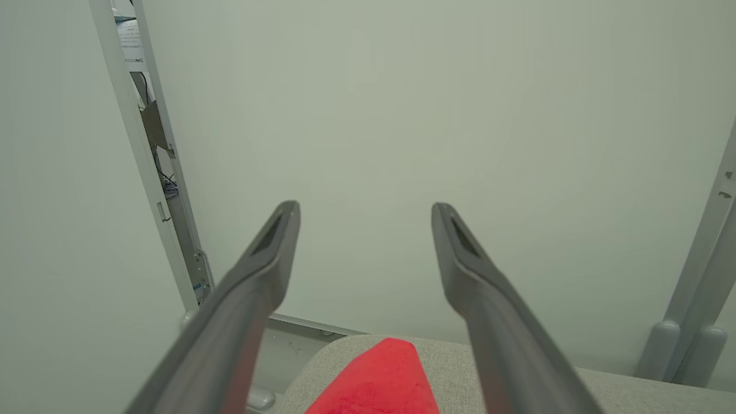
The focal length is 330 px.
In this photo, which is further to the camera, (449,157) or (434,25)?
(449,157)

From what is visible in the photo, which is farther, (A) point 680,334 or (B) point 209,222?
(B) point 209,222

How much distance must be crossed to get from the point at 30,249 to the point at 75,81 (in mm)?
210

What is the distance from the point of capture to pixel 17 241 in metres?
0.345

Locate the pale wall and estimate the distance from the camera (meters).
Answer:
(355, 98), 0.555 meters

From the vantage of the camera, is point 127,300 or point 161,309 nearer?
point 127,300

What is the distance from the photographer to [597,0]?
41.5 centimetres

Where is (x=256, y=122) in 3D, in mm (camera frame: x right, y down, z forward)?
(-216, -164, 629)

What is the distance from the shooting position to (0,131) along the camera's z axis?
31.8cm

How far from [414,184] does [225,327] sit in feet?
1.746

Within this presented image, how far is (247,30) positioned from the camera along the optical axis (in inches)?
22.18

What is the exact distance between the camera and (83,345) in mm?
426

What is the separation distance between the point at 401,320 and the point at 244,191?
16.89 inches

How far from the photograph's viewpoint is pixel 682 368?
0.553 m

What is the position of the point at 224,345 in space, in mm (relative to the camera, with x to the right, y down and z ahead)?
(-28, 27, 64)

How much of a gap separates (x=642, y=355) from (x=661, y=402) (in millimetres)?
298

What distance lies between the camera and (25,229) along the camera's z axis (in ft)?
1.150

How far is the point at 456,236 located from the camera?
0.290 feet
